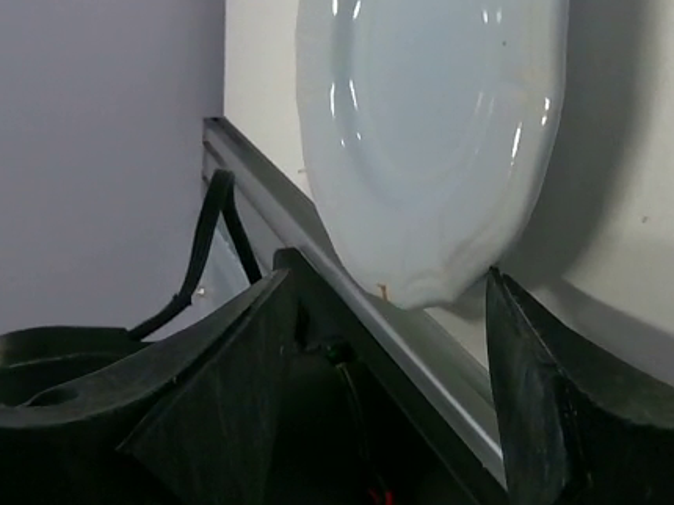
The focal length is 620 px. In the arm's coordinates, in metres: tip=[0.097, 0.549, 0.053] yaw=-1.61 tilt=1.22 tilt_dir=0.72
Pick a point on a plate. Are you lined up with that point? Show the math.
Plate: at (434, 8)
Where the gripper would land if it went straight down: (454, 281)
Offset right in the image ≈ -0.024 m
Offset up in the image ≈ 0.072 m
Image right, in the arm's axes = (cos(yaw), sin(yaw)) = (cos(-1.61), sin(-1.61)) = (-0.039, -0.999)
Image up, in the arm's axes = (-sin(yaw), cos(yaw)) = (0.999, -0.039)
Move = offset right × image right + offset up × image up = -0.024 × (-0.039, -0.999) + 0.072 × (0.999, -0.039) = (0.073, 0.021) m
Target = tip + move = (0.097, 0.549) + (0.073, 0.021) = (0.170, 0.570) m
Length of the move = √(0.073² + 0.021²) = 0.076 m
Lined up (within 0.02 m)? 0.076 ≥ 0.02, so no
